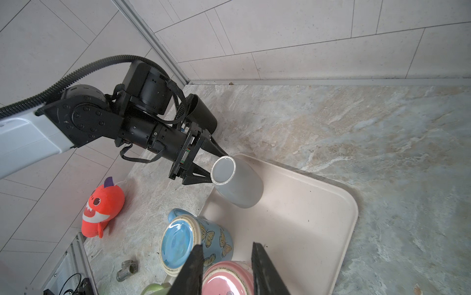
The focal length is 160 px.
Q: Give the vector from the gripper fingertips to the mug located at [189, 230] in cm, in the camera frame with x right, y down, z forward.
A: -5.8, 5.4, 16.3
